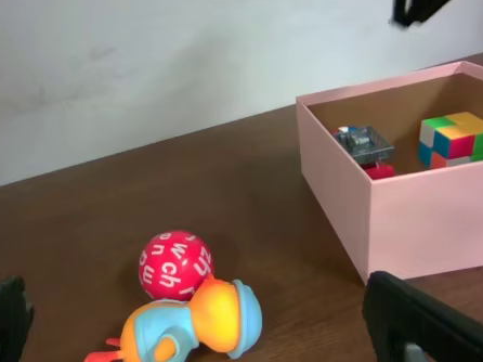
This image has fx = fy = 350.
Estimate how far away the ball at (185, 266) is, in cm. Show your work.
Actual size ~ 6.3 cm
Edges: (139, 266), (212, 266)
Size in the image = 212 - 139 = 73 px
Depth = focal length * actual size / size in the image = 350 * 6.3 / 73 = 30.2 cm
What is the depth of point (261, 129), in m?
0.59
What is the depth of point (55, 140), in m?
0.61
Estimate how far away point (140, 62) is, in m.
0.58
